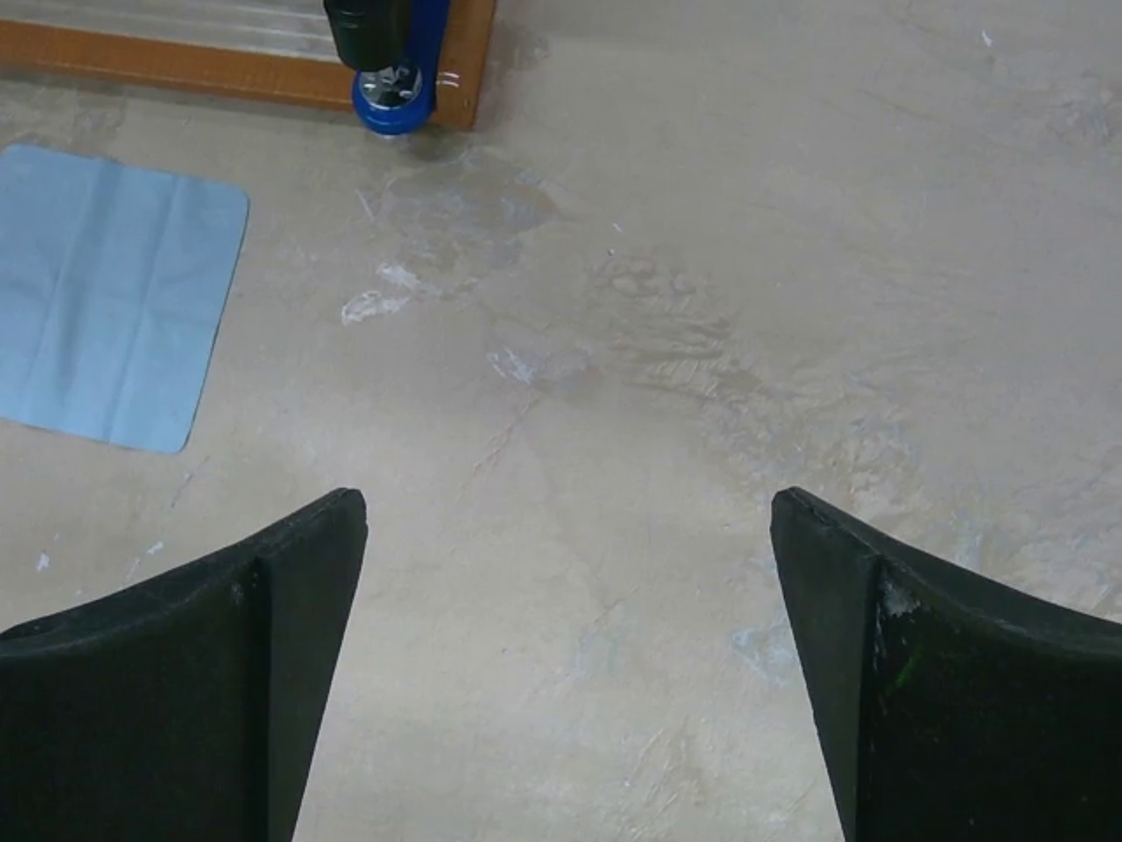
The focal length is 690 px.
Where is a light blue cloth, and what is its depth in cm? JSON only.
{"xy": [118, 255], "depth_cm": 33.7}
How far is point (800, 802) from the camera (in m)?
0.305
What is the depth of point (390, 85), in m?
0.301
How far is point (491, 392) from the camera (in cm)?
32.7
